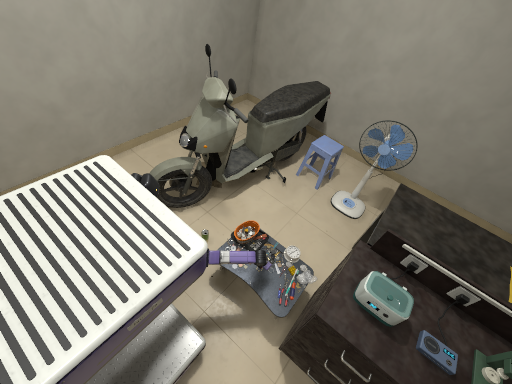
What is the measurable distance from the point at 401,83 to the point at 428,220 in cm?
161.2

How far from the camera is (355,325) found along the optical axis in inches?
39.56

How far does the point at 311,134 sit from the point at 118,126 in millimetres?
2327

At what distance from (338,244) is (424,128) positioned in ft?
5.01

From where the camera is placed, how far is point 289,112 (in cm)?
213.0

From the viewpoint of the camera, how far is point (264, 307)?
1731mm

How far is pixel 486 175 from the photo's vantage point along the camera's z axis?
238.5cm

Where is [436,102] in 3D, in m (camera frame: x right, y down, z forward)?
(1.725, -0.855, 2.342)

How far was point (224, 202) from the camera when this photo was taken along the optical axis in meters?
2.32

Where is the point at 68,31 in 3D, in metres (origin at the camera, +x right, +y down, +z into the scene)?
(-1.299, -1.112, 1.698)

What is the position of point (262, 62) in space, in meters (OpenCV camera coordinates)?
(0.087, -1.742, 3.297)

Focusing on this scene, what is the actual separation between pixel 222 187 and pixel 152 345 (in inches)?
56.75

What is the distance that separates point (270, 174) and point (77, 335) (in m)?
2.33

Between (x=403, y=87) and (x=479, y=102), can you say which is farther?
(x=403, y=87)

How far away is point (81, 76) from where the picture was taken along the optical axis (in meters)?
1.91

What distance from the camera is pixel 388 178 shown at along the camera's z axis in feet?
9.77

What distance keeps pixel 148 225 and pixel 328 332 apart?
33.79 inches

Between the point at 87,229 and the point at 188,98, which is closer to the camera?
the point at 87,229

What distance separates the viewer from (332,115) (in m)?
3.06

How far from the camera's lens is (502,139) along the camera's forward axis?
2181 mm

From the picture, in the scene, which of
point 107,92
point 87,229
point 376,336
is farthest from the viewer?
point 107,92

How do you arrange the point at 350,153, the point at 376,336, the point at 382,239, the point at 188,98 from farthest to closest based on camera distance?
the point at 350,153, the point at 188,98, the point at 382,239, the point at 376,336

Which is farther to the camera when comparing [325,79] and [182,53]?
[325,79]
